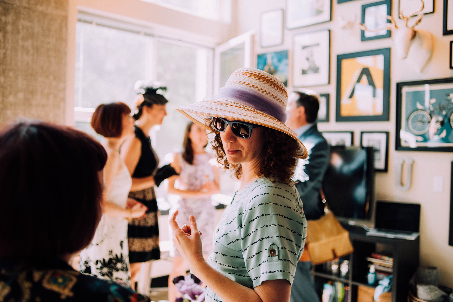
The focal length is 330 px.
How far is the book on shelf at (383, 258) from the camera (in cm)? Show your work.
Opposite edges: (371, 254), (393, 259)
Actual size ≈ 19.1 cm
Size in the image = sqrt((393 - 371)^2 + (259 - 254)^2) = 23 px
Depth = focal length * actual size / size in the image = 330 * 19.1 / 23 = 274.0 cm
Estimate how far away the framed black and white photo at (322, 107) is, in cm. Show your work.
Opposite edges: (323, 93), (323, 121)
Actual size ≈ 29.5 cm
Size in the image = 121 - 93 = 28 px
Depth = focal length * actual size / size in the image = 330 * 29.5 / 28 = 347.7 cm
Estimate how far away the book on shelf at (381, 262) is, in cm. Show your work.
Opposite edges: (366, 259), (392, 265)
Actual size ≈ 22.3 cm
Size in the image = sqrt((392 - 366)^2 + (265 - 259)^2) = 27 px
Depth = focal length * actual size / size in the image = 330 * 22.3 / 27 = 272.6 cm
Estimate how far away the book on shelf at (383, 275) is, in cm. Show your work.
Opposite edges: (376, 274), (392, 274)
Actual size ≈ 13.1 cm
Size in the image = 392 - 376 = 16 px
Depth = focal length * actual size / size in the image = 330 * 13.1 / 16 = 270.2 cm
